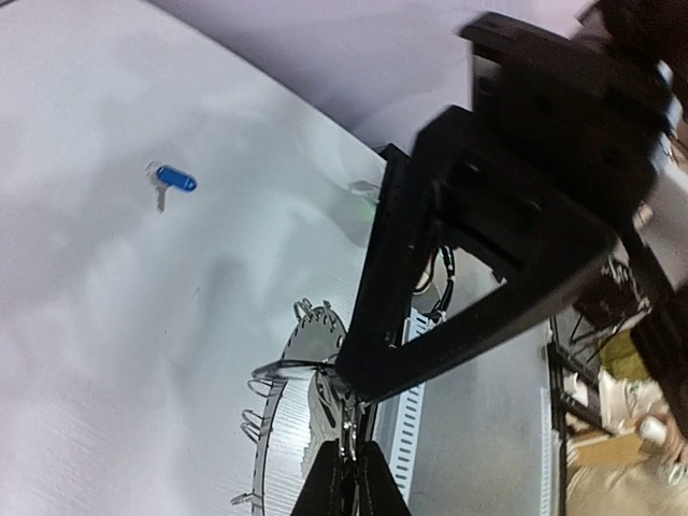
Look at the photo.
**Please tell me the depth of the point at (x=217, y=273) as seen from the camera. A rough figure will do. Answer in a sentence.**
The distance from the camera to the point at (x=217, y=273) comes out to 0.36 meters.

**Estimate the camera's range to the point at (x=114, y=230). A rough figure will do. Answer in a sentence.**
Along the camera's viewing axis, the point at (x=114, y=230) is 0.31 meters out.

**Depth of the point at (x=106, y=474) from the viewer? A rough figure will do. Answer in a sentence.**
The photo places the point at (x=106, y=474) at a depth of 0.22 meters.

**Estimate the real-world distance between the point at (x=217, y=273) and the point at (x=619, y=114). A rough figure will do. Answer in a sentence.**
The 3D distance between the point at (x=217, y=273) and the point at (x=619, y=114) comes to 0.36 meters.

**Could you check if the point at (x=391, y=125) is closer to the camera than 0.47 meters? Reply YES or NO.**
NO

**what is distance of the point at (x=590, y=221) to the camera
A rough figure will do. Answer in a sentence.**
The z-distance from the camera to the point at (x=590, y=221) is 0.08 meters.

